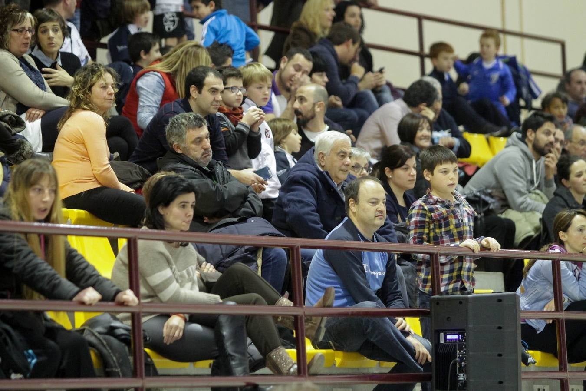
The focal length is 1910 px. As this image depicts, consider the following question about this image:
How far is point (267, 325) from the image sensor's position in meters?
8.64

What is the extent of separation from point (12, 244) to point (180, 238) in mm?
904

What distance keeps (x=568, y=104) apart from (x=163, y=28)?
7863 millimetres

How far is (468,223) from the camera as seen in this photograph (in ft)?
36.1

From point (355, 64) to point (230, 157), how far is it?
628cm

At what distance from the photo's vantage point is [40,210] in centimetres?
771

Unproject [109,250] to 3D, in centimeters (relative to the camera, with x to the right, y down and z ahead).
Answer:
(-99, 30, 1027)

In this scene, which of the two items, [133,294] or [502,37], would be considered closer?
[133,294]

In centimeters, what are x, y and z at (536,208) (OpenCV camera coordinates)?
(198, 10, 1553)

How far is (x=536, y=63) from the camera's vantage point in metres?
27.2

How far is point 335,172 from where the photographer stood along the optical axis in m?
12.3

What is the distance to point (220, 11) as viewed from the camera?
54.0 feet

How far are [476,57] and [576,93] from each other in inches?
66.3

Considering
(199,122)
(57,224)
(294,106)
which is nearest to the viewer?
(57,224)

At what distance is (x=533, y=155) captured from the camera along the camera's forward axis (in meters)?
16.4

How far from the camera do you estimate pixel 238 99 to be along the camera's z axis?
43.1ft

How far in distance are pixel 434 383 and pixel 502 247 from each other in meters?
5.61

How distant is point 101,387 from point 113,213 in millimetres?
3366

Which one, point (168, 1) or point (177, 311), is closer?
point (177, 311)

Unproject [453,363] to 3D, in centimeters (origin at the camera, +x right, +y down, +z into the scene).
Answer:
(79, 83, 937)

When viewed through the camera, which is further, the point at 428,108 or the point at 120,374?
the point at 428,108

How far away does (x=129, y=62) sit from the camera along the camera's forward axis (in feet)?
52.0

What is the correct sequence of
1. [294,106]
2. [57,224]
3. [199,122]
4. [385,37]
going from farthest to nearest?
[385,37]
[294,106]
[199,122]
[57,224]
